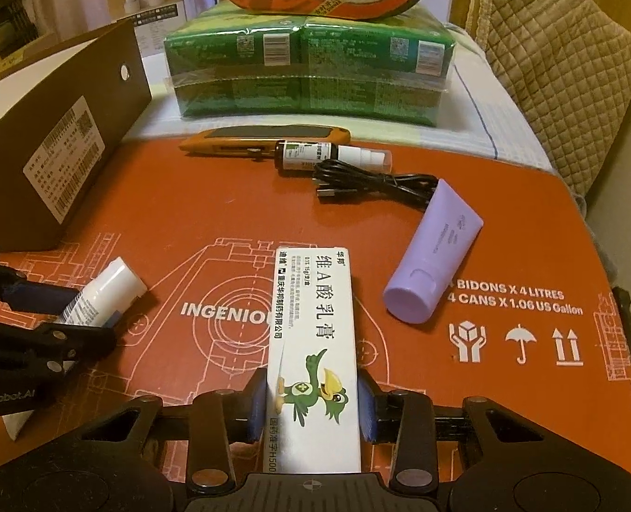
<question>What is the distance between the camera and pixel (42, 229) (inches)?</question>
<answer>Along the camera's viewing axis, pixel (42, 229) is 8.4in out.</answer>
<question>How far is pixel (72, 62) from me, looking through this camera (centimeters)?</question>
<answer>The estimated depth of pixel (72, 62) from the camera is 21.2cm.</answer>
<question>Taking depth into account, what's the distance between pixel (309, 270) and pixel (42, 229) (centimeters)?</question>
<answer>The 3D distance between pixel (309, 270) and pixel (42, 229) comes to 22.0cm.</answer>
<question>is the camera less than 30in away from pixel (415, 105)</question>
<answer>Yep</answer>
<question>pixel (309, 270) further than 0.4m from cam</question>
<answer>Nope</answer>
